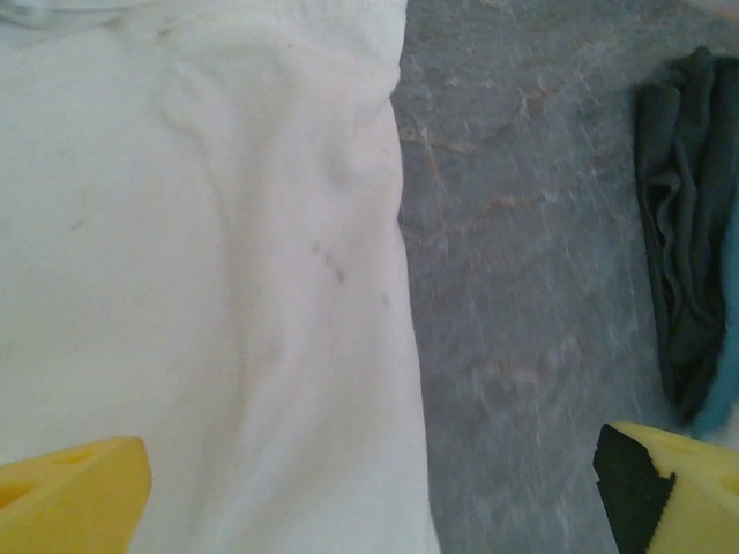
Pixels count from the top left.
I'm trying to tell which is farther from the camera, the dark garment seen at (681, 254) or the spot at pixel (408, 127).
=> the dark garment seen at (681, 254)
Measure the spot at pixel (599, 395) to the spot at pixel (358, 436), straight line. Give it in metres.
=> 0.159 m
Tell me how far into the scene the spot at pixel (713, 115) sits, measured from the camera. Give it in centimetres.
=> 25.2 cm
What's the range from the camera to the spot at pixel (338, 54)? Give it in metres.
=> 0.165 m
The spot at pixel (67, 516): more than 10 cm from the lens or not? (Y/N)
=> N
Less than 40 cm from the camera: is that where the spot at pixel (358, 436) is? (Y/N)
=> Y
